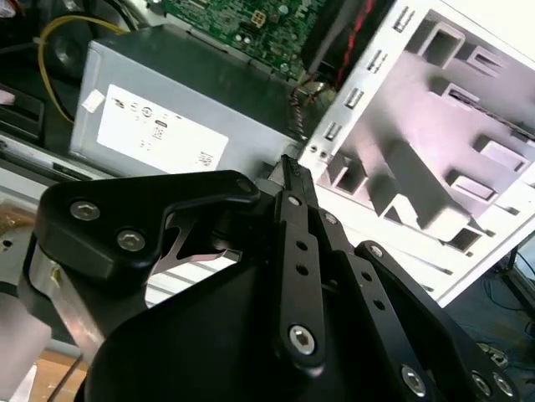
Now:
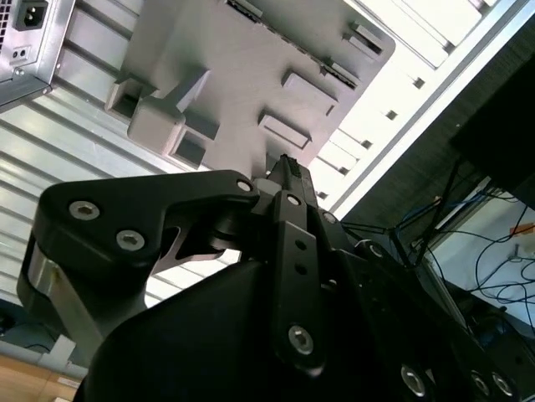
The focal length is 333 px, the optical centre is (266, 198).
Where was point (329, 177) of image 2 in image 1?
[500, 218]
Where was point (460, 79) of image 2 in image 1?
out of view
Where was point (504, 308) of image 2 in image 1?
out of view
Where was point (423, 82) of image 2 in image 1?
out of view
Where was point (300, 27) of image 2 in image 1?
[499, 101]
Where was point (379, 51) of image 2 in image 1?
out of view
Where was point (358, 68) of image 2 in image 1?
out of view
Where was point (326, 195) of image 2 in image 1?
[494, 234]
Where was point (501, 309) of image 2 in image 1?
out of view
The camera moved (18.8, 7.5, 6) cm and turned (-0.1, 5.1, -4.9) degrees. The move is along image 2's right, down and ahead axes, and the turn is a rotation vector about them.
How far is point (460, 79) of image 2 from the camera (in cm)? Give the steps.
Match in image 1: out of view, so can't triangulate
Depth ~ 32.9 cm
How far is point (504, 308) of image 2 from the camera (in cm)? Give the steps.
Match in image 1: out of view, so can't triangulate
Depth ~ 151.6 cm
